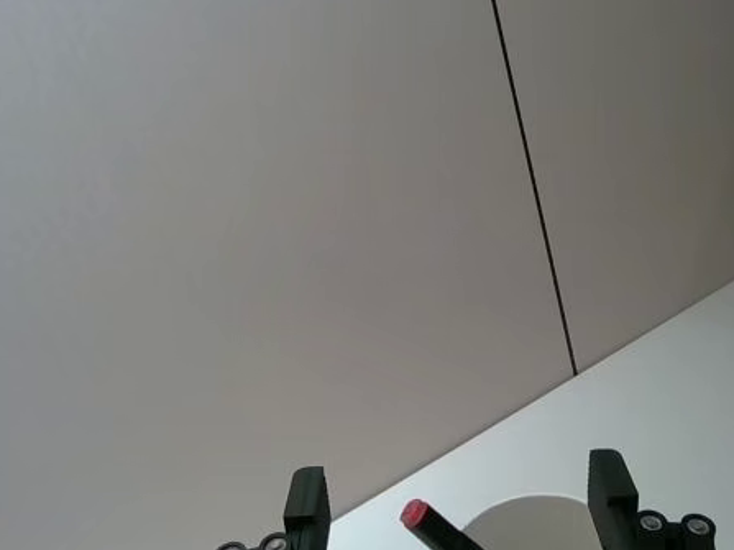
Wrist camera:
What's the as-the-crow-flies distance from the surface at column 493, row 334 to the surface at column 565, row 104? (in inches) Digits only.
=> 8.5
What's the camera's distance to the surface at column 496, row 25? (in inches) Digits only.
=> 20.4
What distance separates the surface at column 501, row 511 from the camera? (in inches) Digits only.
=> 13.2
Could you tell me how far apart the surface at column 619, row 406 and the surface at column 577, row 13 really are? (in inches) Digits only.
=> 13.7
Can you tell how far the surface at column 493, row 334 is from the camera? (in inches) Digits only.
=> 22.6
